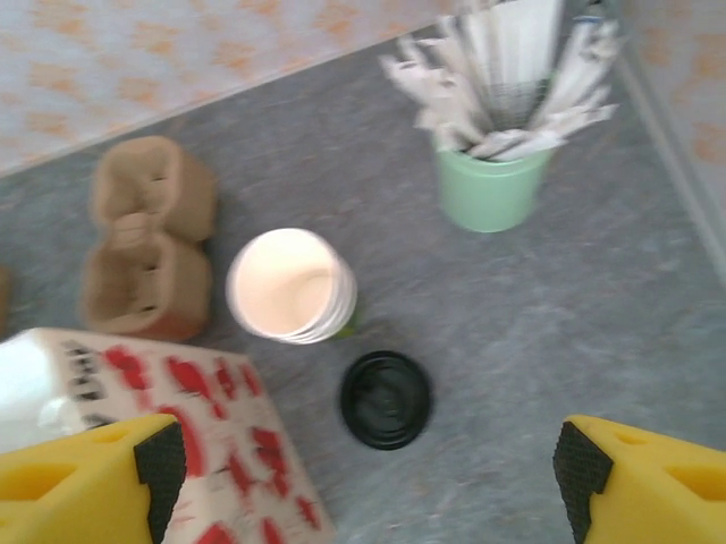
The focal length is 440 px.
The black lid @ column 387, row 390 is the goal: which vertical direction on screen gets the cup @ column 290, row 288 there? down
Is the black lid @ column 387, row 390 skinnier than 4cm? no
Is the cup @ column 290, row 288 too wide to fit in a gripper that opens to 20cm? no
